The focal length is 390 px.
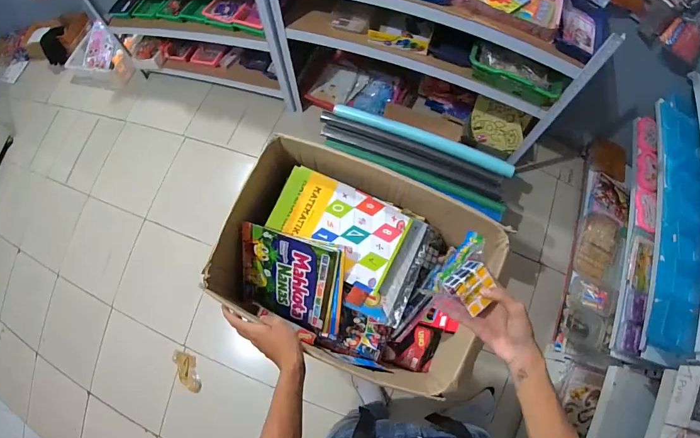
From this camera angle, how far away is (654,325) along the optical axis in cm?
73.6

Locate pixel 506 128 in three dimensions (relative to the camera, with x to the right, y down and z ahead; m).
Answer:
(0.565, -0.349, 1.324)

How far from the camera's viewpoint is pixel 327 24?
1104 millimetres

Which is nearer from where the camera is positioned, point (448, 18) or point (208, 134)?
point (448, 18)

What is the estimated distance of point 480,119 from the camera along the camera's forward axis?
1.385 m

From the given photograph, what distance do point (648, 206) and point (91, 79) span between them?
2523 mm

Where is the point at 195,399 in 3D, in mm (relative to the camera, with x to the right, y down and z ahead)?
(-597, 649, 1261)

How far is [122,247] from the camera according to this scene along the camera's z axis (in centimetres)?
143.3

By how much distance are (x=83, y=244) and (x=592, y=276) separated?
2.110m

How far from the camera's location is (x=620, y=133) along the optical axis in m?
1.276

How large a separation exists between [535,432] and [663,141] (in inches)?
42.08

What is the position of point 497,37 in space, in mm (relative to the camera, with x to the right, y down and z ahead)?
(360, -479, 867)

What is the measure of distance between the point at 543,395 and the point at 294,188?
550mm

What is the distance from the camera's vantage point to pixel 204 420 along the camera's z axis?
1247 mm

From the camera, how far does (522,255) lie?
143.7cm

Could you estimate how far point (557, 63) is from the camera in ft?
2.808

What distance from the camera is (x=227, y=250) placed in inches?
26.06

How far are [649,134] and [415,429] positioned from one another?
1230 mm

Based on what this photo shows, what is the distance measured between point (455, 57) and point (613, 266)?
92.8cm
